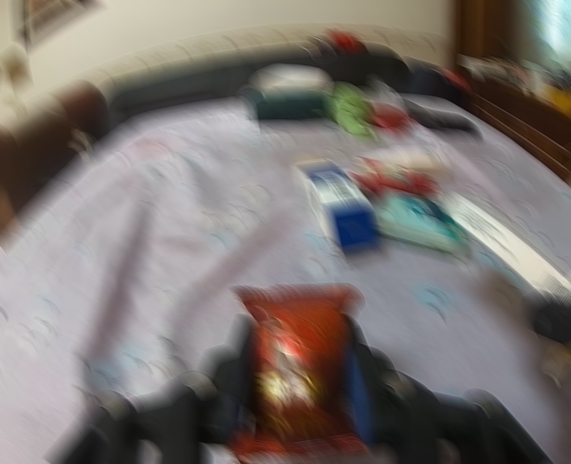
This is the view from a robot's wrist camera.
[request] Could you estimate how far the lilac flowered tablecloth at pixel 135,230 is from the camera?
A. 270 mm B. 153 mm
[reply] A. 270 mm
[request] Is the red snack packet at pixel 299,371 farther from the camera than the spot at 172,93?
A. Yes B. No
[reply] B. No
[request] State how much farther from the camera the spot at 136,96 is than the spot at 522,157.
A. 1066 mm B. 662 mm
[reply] A. 1066 mm
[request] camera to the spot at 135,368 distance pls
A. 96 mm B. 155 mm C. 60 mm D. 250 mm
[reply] B. 155 mm
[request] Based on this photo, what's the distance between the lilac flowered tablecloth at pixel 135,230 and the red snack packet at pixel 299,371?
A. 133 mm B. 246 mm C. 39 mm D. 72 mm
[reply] B. 246 mm
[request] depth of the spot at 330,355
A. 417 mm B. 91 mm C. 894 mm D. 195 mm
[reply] B. 91 mm
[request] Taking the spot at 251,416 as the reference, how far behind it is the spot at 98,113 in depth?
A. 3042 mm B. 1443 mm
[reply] B. 1443 mm
